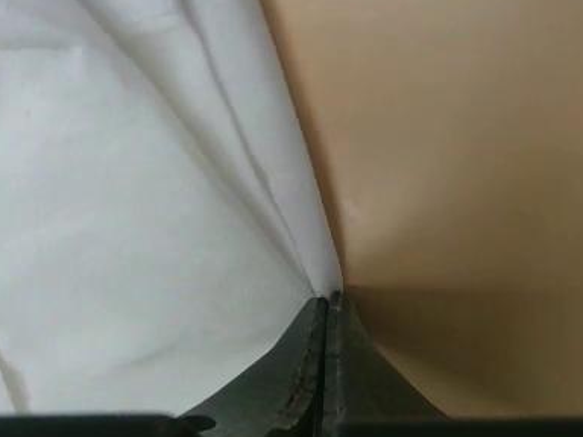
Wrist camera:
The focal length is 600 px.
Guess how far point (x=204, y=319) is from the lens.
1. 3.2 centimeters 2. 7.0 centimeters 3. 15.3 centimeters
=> 3
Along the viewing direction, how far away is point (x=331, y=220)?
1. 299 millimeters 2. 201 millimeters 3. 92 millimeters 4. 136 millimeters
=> 4
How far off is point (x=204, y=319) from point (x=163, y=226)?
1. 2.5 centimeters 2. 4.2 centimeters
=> 1
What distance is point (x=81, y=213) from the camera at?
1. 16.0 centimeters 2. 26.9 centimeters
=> 1
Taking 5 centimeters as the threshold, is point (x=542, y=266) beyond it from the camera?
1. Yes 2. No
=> 1
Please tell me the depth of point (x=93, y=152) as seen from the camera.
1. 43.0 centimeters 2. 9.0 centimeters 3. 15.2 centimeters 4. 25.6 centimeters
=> 3
